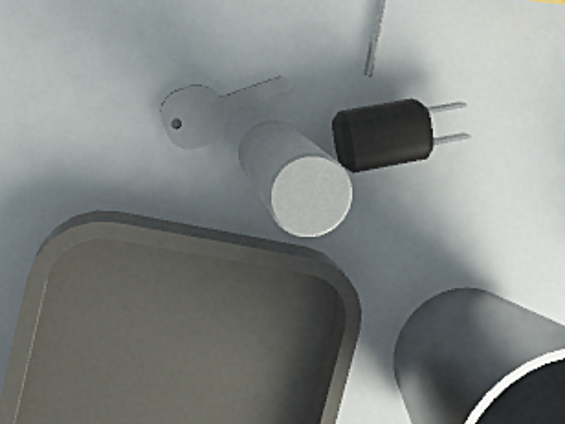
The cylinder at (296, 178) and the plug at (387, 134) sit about 0.071 meters from each other.
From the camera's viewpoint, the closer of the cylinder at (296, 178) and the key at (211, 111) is the cylinder.
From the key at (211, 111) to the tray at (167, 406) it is 0.118 meters.
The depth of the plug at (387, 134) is 0.310 meters.
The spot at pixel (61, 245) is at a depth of 0.306 meters.
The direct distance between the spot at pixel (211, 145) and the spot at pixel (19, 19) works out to 0.081 meters.
